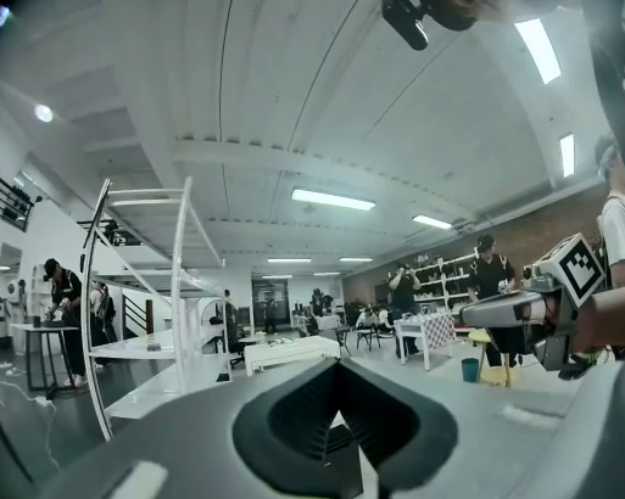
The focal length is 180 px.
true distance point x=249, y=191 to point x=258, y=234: 5.4 ft
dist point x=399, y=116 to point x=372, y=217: 7.7 ft
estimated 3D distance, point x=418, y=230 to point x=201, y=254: 15.9 ft
